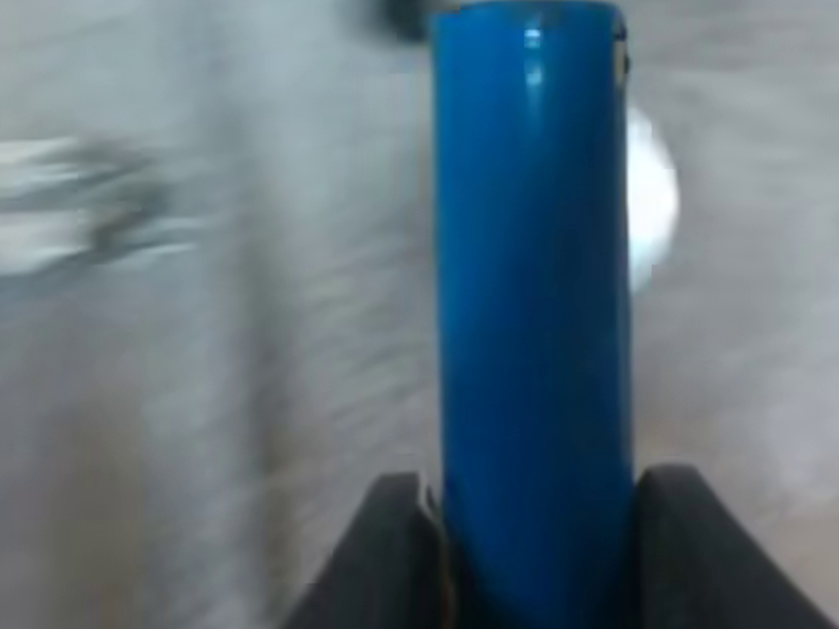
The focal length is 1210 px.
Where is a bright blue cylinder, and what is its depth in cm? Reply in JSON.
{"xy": [529, 70], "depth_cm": 7.9}
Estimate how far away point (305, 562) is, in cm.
25.1
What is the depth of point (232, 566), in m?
0.252
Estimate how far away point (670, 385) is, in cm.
24.3
